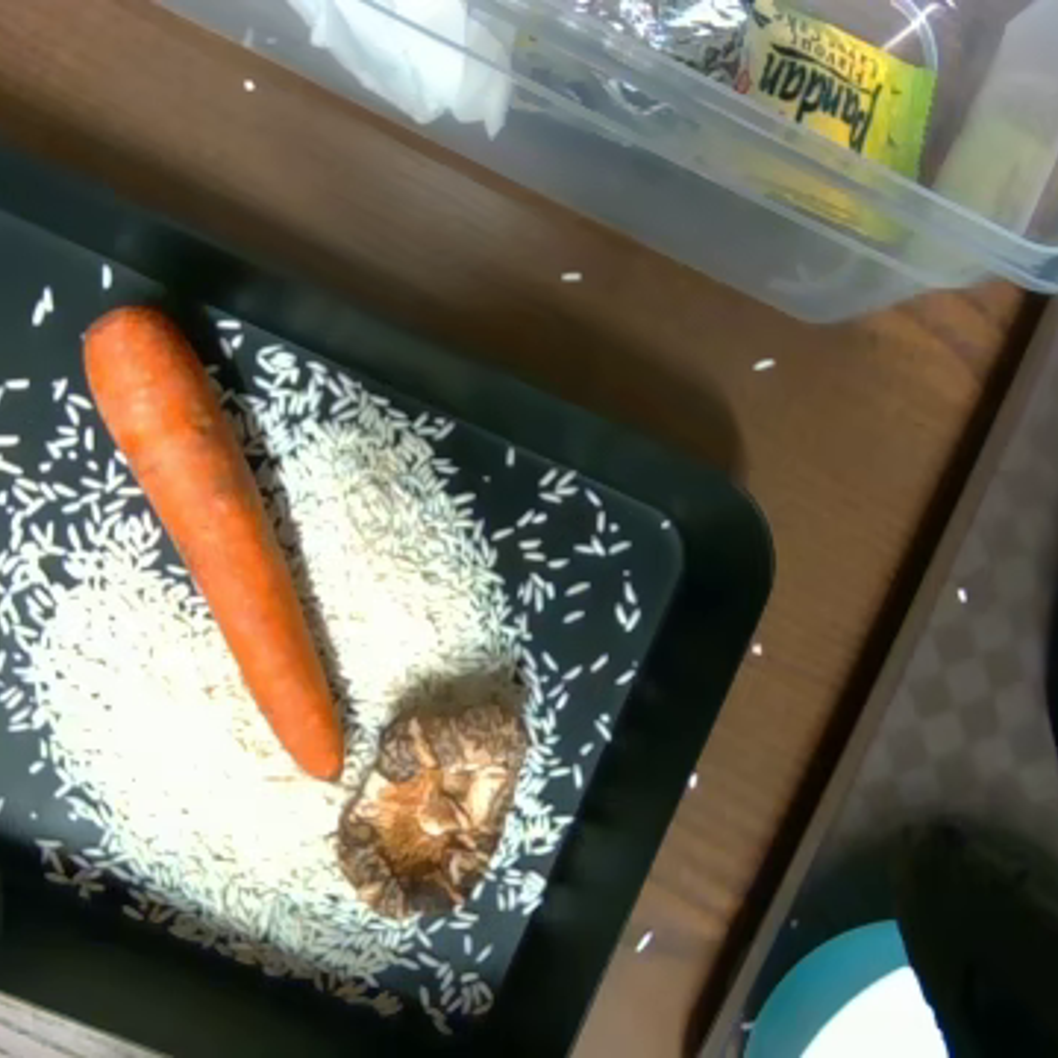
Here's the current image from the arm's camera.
Given a 1 centimetre finger opening, is the orange carrot too wide? Answer yes or no. Answer: yes
which direction does the orange carrot have to move sideways to be centered in the pic? Answer: right
